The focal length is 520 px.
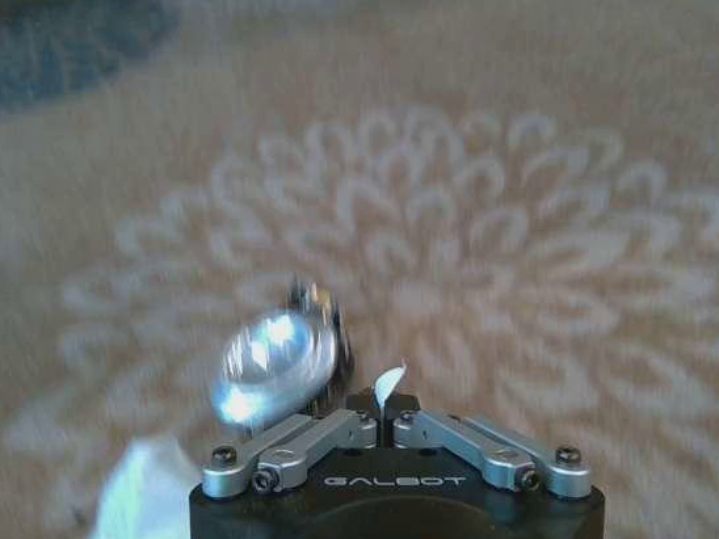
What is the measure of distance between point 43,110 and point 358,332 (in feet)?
1.440

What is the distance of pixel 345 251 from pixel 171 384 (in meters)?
0.137

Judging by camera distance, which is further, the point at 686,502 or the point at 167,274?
the point at 167,274

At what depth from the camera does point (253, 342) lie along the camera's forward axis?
0.240 metres

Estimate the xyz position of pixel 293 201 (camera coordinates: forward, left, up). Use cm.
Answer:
(38.5, 5.0, 5.1)

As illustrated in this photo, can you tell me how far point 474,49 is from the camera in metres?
0.529

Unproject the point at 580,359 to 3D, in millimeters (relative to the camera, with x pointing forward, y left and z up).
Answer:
(273, -118, -48)

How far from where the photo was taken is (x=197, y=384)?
0.281 metres

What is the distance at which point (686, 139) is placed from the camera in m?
0.396

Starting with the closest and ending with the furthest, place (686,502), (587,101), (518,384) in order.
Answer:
(686,502) < (518,384) < (587,101)

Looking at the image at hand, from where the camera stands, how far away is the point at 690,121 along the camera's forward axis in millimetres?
412

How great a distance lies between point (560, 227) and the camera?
343mm

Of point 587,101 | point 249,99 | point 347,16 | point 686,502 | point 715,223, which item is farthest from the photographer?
point 347,16

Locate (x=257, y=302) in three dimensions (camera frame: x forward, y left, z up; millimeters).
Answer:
(319, 63, -21)

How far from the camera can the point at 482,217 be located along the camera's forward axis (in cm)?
35.5

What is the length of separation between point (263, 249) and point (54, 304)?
0.462ft

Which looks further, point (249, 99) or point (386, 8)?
point (386, 8)

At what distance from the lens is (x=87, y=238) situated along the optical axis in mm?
376

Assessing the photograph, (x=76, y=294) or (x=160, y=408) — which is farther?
(x=76, y=294)

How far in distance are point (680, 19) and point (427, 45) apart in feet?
0.855

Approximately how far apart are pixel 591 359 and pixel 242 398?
182mm

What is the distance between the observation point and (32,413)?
275 mm

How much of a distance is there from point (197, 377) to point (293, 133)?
0.245 m
